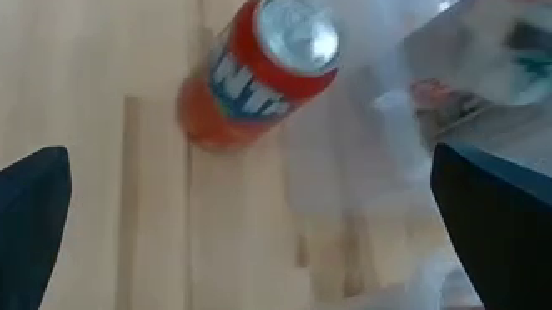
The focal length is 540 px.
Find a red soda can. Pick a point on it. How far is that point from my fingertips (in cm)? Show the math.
Where the fingertips would meet: pixel (265, 175), depth ≈ 10.9 cm
Red soda can: pixel (267, 67), depth ≈ 27.9 cm
Forward = object depth − fingertip depth = 27.9 − 10.9 = 17.0 cm
Right of the fingertips ≈ 1.8 cm
Down from the fingertips ≈ -2.7 cm
Straight-line distance = √(forward² + right² + down²) = √(17.0² + 1.8² + (-2.7)²) = 17.3 cm
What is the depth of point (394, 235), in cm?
40.5
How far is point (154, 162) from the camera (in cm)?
35.8
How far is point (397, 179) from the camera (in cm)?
25.0
